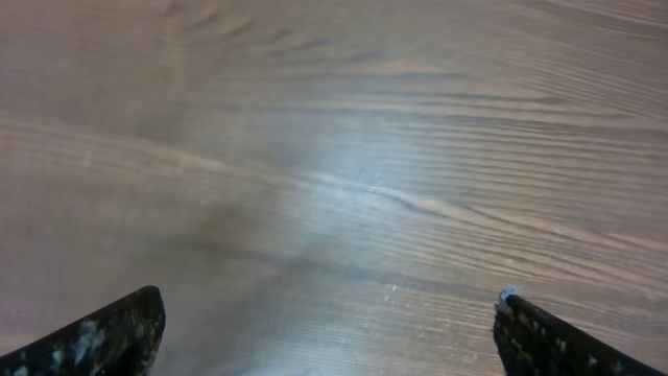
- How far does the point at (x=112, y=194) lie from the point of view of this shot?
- 0.270 meters
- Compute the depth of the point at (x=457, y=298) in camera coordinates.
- 0.303 meters
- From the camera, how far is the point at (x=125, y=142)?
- 0.274 meters
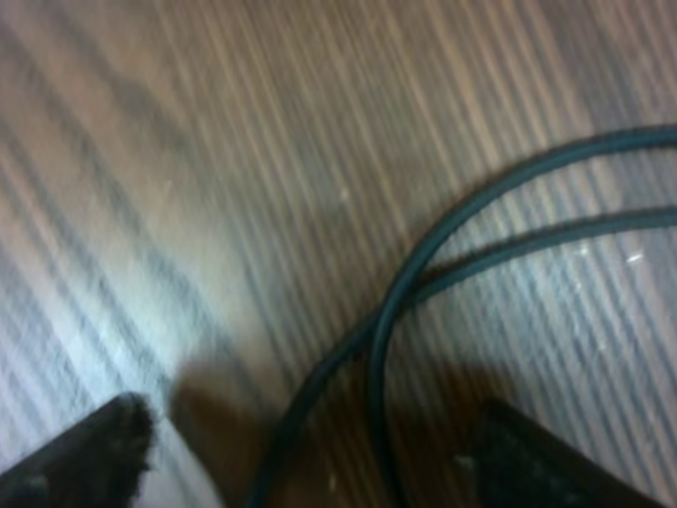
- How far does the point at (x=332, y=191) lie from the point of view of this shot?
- 0.102 meters
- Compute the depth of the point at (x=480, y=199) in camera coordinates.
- 0.094 meters
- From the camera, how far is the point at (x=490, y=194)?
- 0.097 meters
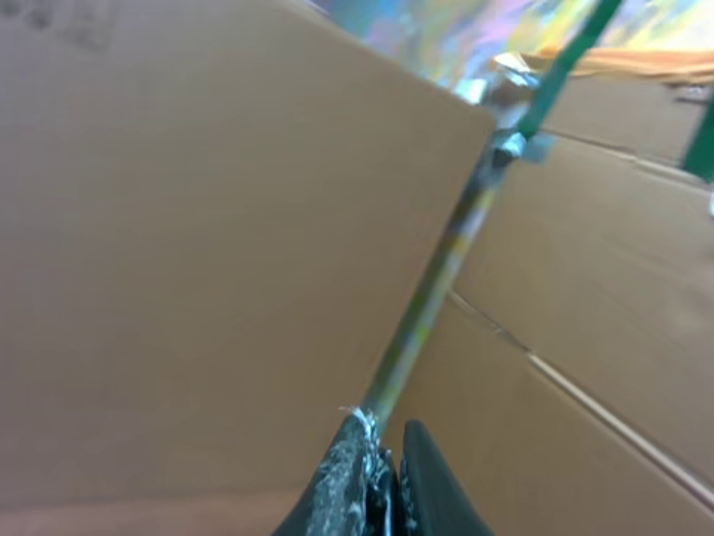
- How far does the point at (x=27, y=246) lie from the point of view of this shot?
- 0.562 meters
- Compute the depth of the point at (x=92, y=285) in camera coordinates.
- 0.604 meters
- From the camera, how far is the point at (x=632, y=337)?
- 0.553 meters
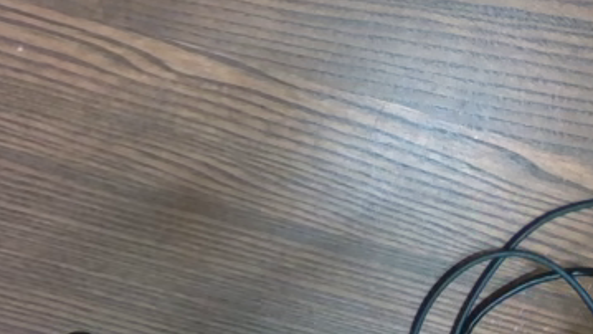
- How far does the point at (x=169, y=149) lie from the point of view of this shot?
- 0.280 meters
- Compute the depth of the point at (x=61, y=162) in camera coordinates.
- 0.282 meters
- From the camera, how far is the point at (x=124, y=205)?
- 0.281 meters
